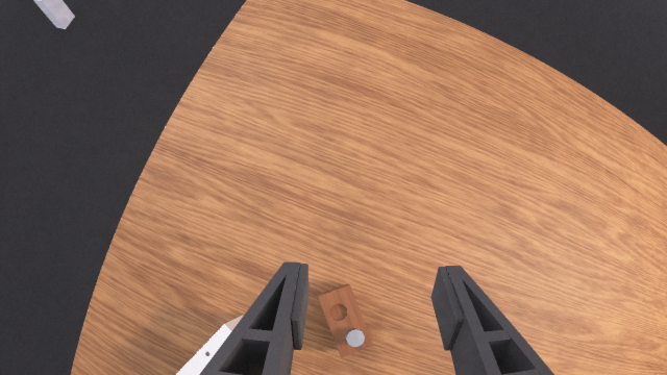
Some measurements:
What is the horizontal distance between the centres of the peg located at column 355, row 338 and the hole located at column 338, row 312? 2.7 cm
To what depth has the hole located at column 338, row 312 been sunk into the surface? 0.4 cm
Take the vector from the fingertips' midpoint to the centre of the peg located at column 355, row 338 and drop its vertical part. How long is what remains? 5.9 cm
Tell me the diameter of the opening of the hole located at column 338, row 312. 1.6 cm
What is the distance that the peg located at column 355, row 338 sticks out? 1.2 cm
